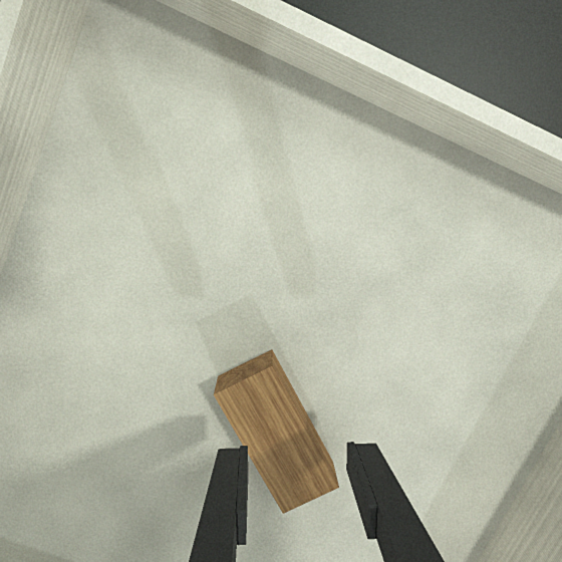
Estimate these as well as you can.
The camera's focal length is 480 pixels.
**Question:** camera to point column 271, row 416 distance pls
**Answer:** 16 cm

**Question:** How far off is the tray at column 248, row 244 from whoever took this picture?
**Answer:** 16 cm

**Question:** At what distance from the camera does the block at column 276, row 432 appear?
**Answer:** 16 cm

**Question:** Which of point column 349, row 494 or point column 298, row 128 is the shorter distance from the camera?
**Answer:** point column 298, row 128

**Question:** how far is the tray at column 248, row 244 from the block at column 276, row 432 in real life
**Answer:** 6 cm

